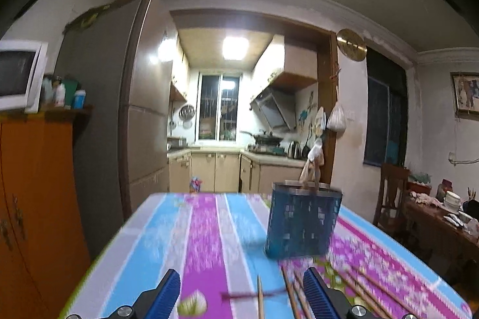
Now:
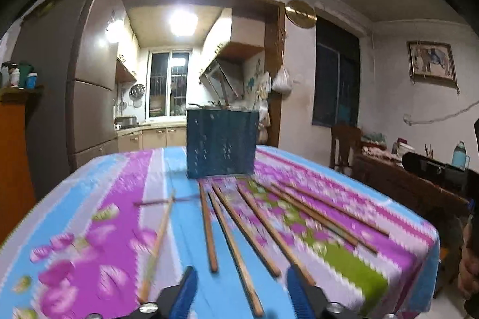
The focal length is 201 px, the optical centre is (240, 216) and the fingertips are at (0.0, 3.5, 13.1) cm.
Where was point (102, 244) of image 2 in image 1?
out of view
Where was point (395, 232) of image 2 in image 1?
out of view
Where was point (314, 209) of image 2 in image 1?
[382, 306]
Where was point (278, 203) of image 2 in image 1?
[355, 300]
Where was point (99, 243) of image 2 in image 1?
out of view
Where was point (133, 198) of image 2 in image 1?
[219, 286]
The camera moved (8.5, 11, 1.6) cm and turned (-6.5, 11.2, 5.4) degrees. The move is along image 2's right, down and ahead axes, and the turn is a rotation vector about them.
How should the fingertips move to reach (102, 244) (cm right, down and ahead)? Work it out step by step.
Same point in image 1: out of view, so can't triangulate
Depth by eye ≈ 18.1 cm
Right of the camera ≈ -15.1 cm
Down from the camera ≈ 3.0 cm
Offset = (right, down, depth) − fingertips = (-15.1, 3.0, 18.1) − (0.0, 3.5, 13.1) = (-15.1, -0.5, 5.0) cm
Is that point where the fingertips would close? no
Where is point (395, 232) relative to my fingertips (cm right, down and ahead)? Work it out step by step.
Same point in image 1: out of view, so can't triangulate
Depth by eye ≈ 24.3 cm
Right of the camera ≈ 24.2 cm
Down from the camera ≈ 2.5 cm
Offset = (right, down, depth) − fingertips = (24.2, 2.5, 24.3) − (0.0, 3.5, 13.1) = (24.2, -1.0, 11.2) cm
Is that point where the fingertips would close? no
